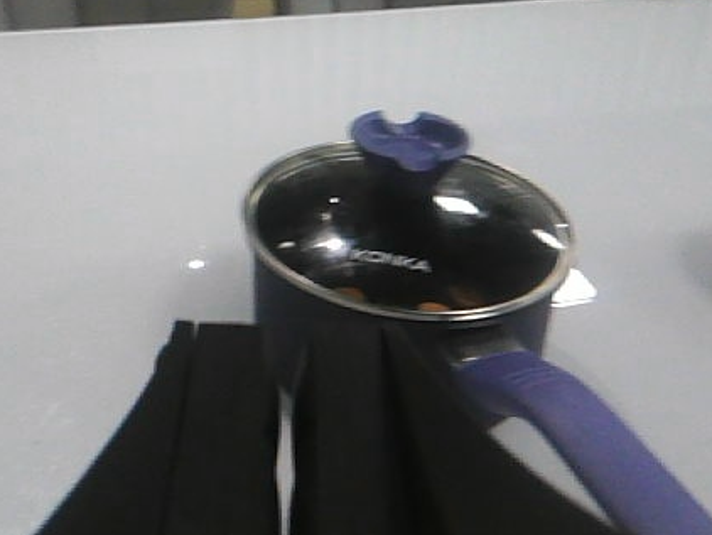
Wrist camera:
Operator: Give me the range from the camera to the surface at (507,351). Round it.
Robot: 37 cm.
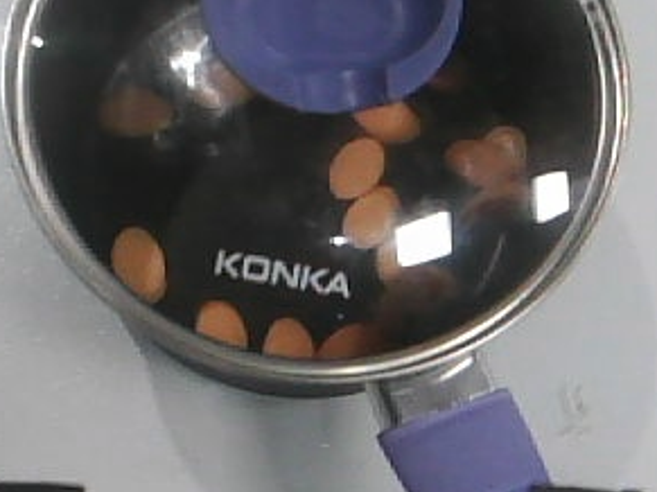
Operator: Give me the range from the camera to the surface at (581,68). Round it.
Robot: 33 cm.
